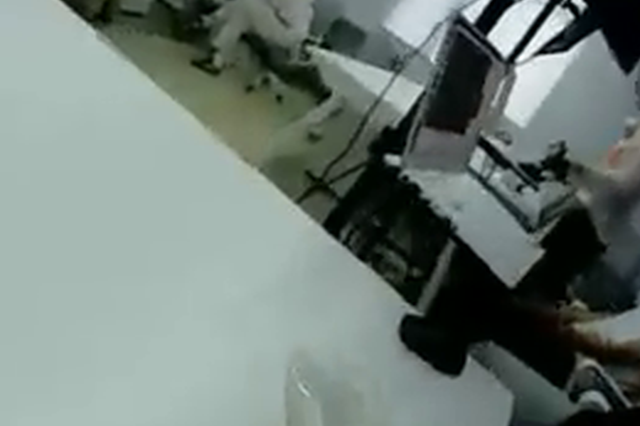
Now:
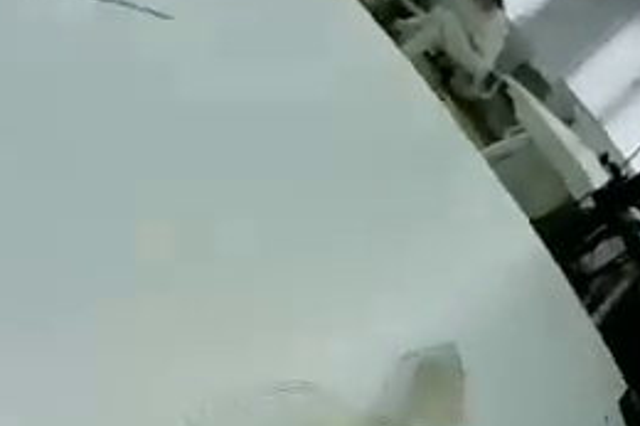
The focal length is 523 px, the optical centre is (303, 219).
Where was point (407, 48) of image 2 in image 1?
[218, 43]
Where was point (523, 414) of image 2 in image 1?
[256, 366]
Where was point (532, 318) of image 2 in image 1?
[278, 285]
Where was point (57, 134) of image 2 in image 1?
out of view
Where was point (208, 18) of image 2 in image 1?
out of view
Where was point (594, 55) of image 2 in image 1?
out of view
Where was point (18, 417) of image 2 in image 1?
out of view
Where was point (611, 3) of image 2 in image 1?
out of view
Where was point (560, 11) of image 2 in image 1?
out of view
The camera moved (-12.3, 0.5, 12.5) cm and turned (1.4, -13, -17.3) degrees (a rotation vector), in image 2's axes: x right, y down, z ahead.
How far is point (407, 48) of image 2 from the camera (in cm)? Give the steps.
Match in image 1: (218, 43)
Lens distortion: too large to triangulate
Depth: about 362.8 cm
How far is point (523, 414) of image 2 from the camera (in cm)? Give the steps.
Match in image 1: (256, 366)
Lens distortion: too large to triangulate
Depth: about 30.0 cm
